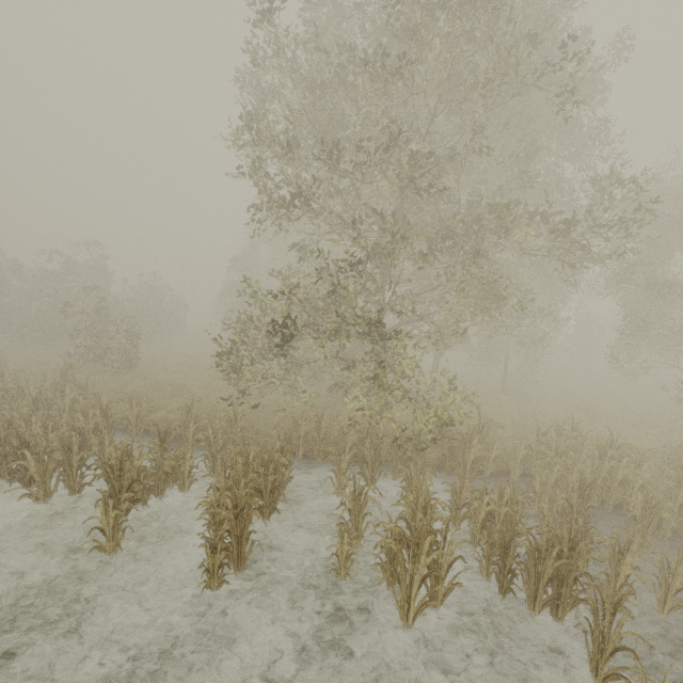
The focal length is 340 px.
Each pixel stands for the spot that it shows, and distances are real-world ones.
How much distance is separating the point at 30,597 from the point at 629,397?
25.2 m

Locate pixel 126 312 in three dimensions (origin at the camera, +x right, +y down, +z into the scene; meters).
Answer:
(-17.37, -2.37, 27.58)

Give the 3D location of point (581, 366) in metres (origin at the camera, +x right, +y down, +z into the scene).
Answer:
(18.95, 1.98, 27.02)

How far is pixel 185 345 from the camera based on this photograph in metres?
28.0

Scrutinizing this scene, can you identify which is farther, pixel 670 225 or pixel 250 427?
pixel 670 225

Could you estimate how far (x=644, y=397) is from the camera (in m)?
18.9

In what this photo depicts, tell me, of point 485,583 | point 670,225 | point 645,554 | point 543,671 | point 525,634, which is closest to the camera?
point 543,671

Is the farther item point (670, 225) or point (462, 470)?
point (670, 225)

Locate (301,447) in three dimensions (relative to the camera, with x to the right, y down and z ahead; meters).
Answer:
(-1.23, 3.26, 10.48)

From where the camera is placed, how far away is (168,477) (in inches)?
350

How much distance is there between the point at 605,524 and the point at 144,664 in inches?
390

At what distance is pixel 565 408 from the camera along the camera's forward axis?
16609mm

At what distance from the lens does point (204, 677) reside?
15.7ft

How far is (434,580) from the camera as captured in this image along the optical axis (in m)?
5.76

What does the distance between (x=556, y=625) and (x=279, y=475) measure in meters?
5.75

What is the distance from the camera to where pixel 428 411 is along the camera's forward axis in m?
7.98

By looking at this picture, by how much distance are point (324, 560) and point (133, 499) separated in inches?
183

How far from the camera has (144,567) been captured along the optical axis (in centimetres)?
658

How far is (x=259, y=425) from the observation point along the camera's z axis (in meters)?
12.3

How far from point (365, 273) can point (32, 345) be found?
25.4 metres

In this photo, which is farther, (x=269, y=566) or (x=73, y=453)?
(x=73, y=453)

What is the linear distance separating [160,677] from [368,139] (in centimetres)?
929

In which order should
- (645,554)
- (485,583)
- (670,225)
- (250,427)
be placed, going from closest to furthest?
(485,583) < (645,554) < (250,427) < (670,225)
